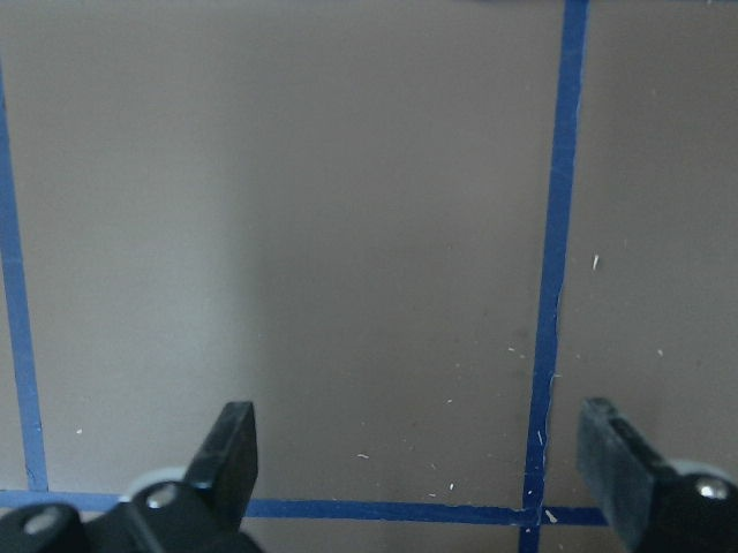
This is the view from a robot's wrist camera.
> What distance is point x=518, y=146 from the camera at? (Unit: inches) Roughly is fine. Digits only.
9
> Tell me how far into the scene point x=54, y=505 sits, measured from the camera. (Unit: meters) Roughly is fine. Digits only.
0.10
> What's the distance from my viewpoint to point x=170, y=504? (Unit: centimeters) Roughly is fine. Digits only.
10
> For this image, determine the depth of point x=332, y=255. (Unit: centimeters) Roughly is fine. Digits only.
24
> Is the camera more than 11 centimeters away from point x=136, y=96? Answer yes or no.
Yes.
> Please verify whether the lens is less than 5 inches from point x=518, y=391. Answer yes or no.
No.
